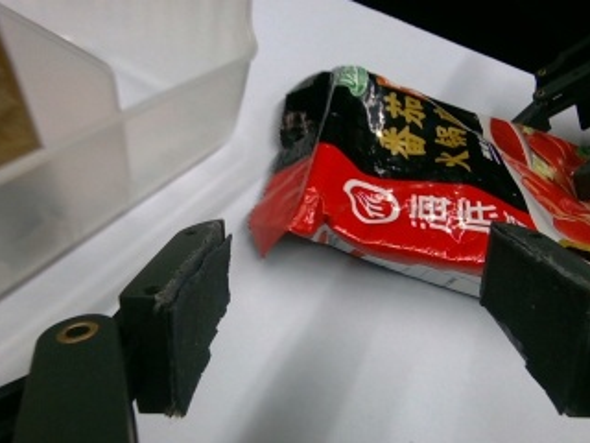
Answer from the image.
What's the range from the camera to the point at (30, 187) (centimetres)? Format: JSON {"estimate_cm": 12.0}
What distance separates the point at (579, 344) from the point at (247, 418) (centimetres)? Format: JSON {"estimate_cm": 10.0}
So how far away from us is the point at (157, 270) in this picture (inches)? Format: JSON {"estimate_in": 3.0}
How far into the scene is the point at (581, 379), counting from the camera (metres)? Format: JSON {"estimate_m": 0.066}
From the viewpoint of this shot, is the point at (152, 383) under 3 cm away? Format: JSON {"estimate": false}
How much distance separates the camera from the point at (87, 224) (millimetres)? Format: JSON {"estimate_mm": 152}
